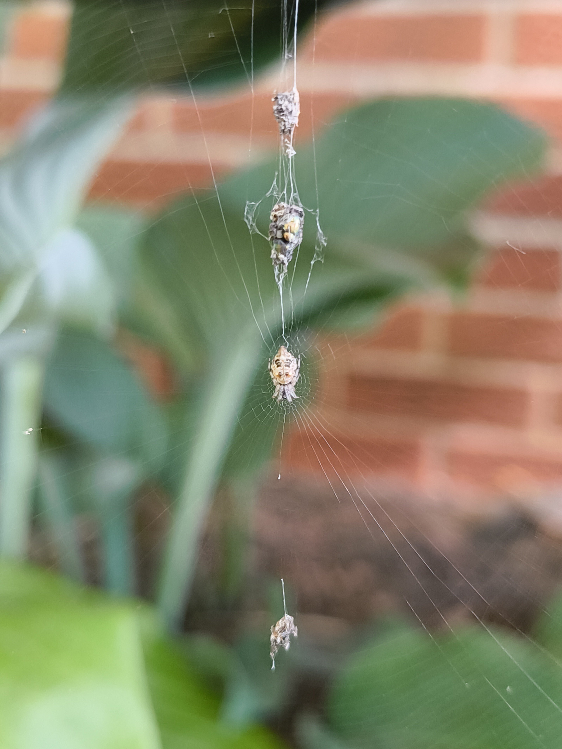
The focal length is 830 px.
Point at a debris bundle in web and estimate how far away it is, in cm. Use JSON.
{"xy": [282, 632], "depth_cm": 9.0}
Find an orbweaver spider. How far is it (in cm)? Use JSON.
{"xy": [285, 374], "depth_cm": 10.4}
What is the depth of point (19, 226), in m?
0.075
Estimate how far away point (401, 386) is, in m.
0.133
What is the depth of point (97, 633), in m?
0.064
